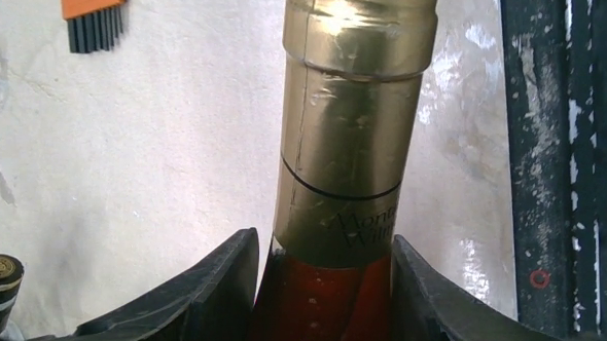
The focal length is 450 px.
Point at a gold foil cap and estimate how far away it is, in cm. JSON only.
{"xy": [362, 1], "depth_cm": 7.5}
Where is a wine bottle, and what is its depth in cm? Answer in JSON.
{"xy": [359, 35], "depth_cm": 7.6}
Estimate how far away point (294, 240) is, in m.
0.102
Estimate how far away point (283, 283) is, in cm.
11.0
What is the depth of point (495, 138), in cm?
21.5
